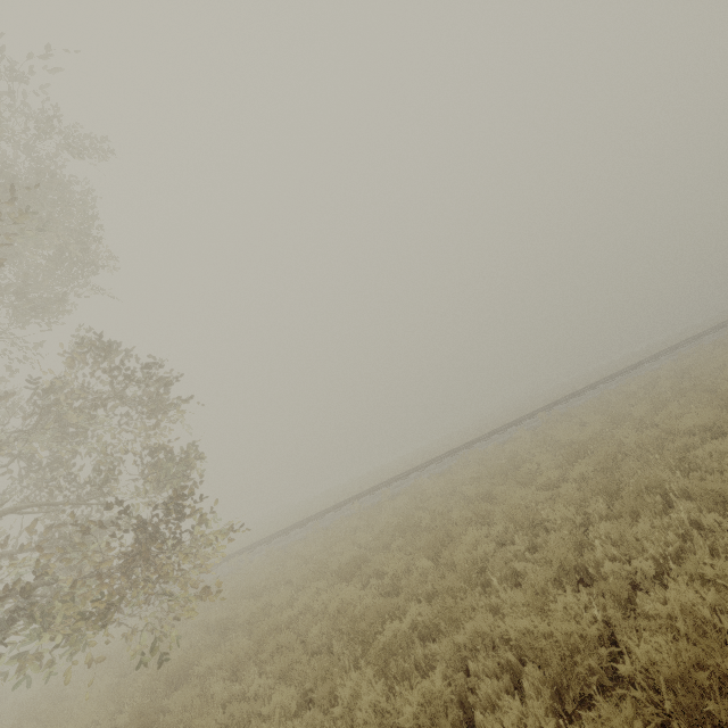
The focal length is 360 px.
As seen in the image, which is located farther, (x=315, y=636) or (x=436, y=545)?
(x=436, y=545)

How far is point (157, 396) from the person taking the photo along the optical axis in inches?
378

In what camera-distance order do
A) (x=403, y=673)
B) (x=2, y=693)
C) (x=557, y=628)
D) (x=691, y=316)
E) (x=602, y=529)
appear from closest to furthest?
(x=557, y=628)
(x=403, y=673)
(x=602, y=529)
(x=2, y=693)
(x=691, y=316)

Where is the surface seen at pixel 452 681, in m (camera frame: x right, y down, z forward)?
(1.00, 3.61, 4.13)

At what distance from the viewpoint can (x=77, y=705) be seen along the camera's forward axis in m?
9.54

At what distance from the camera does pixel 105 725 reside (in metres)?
7.21

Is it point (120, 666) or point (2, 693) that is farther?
point (2, 693)

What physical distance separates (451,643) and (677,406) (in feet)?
37.0

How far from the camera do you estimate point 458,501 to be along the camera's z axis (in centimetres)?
1248

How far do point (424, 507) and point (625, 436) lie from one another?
6.76 m

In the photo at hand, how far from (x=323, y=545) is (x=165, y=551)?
24.9 feet

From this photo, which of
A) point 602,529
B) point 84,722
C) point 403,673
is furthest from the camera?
point 84,722

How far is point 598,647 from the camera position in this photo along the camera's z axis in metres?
3.78

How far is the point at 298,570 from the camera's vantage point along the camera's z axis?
42.2 ft

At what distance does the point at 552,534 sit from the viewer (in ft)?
23.3

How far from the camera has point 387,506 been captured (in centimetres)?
1633

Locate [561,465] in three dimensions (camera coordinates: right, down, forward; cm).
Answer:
(578, 298, 1066)

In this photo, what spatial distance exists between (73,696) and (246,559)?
342 inches

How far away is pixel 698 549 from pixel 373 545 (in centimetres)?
890

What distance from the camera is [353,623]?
21.4 feet

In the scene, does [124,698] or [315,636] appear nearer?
[315,636]
